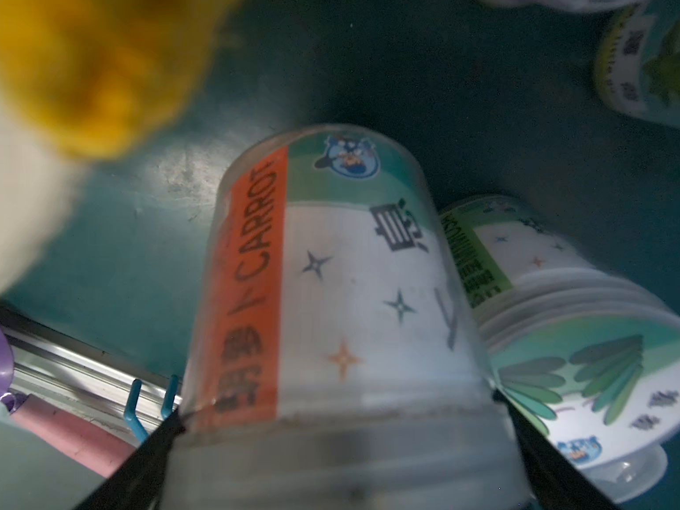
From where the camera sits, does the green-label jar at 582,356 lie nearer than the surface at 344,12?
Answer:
Yes.
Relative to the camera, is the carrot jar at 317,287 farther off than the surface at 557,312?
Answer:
No.
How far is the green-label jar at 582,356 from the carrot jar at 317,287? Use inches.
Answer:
3.5 in.
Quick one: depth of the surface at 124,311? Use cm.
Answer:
20.8 cm.
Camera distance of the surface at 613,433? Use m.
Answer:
0.113 m.
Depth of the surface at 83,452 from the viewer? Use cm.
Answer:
23.7 cm.
